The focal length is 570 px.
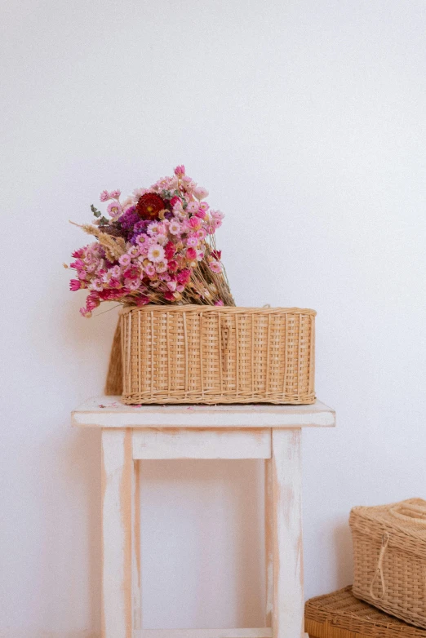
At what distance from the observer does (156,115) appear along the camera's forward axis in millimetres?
1566

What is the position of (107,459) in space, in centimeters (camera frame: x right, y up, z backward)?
(-20, -27, -110)

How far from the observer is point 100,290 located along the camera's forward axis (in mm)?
1103

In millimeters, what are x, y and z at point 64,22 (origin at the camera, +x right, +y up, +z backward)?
(-411, 819, -1576)

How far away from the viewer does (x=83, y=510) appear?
4.88 ft

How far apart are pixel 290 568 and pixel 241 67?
1.27 meters

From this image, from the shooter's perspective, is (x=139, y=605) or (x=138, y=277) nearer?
(x=138, y=277)

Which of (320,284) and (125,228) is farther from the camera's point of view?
(320,284)

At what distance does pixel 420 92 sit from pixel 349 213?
403 mm

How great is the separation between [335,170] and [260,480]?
34.1 inches

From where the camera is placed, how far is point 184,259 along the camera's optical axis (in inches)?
42.4

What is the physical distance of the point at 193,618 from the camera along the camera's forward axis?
1.48m

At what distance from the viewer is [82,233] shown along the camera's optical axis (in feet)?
5.05

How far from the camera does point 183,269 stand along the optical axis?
3.60 feet

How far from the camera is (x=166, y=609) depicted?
1.48m

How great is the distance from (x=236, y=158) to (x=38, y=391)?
820 mm

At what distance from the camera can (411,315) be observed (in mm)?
1558

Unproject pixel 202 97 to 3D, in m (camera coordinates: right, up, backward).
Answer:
(-0.03, 0.61, -1.57)

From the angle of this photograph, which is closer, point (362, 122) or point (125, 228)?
point (125, 228)

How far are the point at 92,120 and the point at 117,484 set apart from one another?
0.99 m

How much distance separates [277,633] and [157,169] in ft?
3.76
